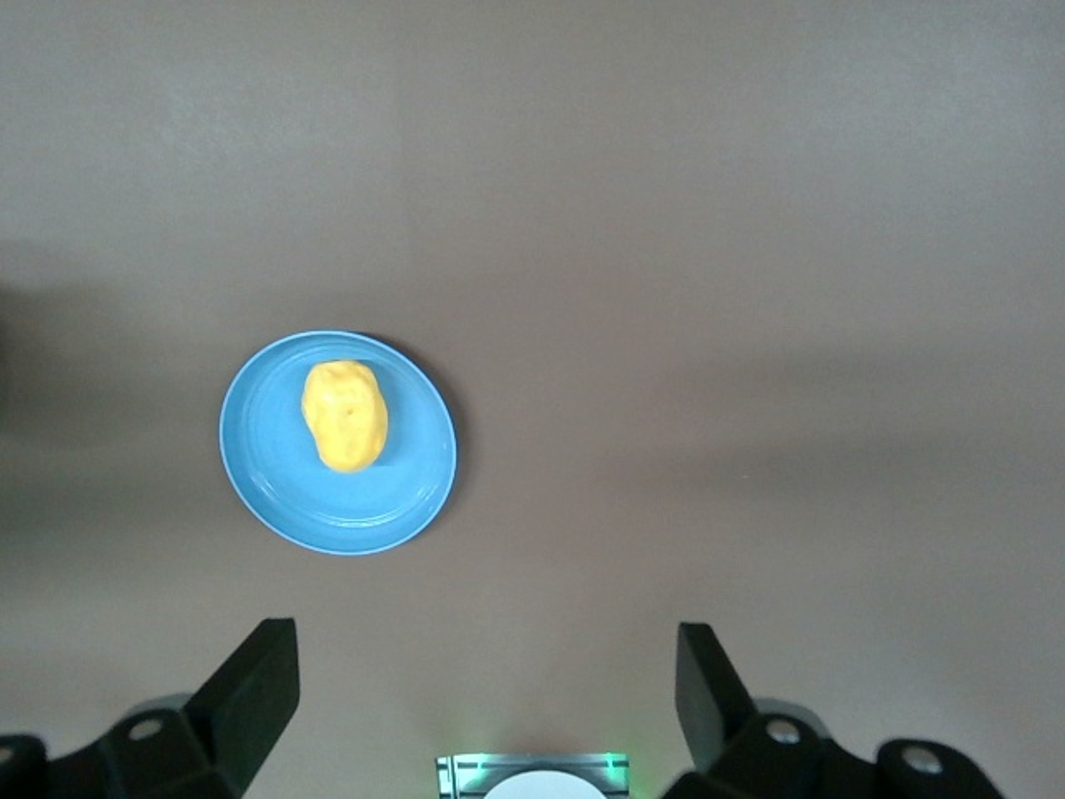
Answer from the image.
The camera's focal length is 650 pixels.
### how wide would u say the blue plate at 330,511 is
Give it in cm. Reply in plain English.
The true width of the blue plate at 330,511 is 19.8 centimetres.

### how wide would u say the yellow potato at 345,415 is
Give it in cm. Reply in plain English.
The true width of the yellow potato at 345,415 is 6.0 centimetres.

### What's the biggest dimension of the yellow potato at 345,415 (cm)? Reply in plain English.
The length of the yellow potato at 345,415 is about 8.5 centimetres.

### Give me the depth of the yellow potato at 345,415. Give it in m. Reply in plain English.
Measured from the camera, the yellow potato at 345,415 is 0.493 metres away.

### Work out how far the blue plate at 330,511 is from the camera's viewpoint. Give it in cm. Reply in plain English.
In this image, the depth of the blue plate at 330,511 is roughly 56.9 centimetres.

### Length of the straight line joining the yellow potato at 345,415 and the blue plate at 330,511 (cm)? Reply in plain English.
In the real scene, the yellow potato at 345,415 and the blue plate at 330,511 are separated by 12.1 centimetres, point to point.

